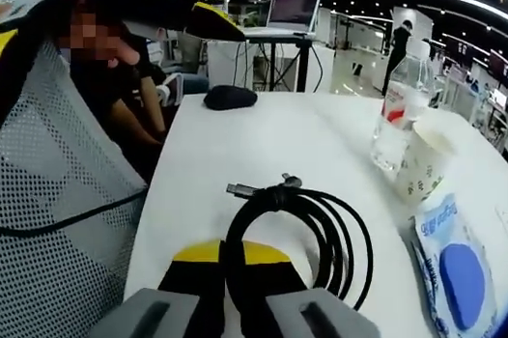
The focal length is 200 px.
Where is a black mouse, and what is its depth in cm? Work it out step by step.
Pixel: (222, 97)
Edges: (205, 97), (257, 97)
Apparent size = 257 - 205 = 52 px
Physical size ≈ 9.8 cm
Distance from the camera = focal length * physical size / apparent size = 200 * 9.8 / 52 = 37.7 cm
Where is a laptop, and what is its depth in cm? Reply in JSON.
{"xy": [296, 2], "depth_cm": 49.3}
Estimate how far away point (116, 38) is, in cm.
13.2
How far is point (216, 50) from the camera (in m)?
1.51
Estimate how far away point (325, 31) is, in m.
4.33
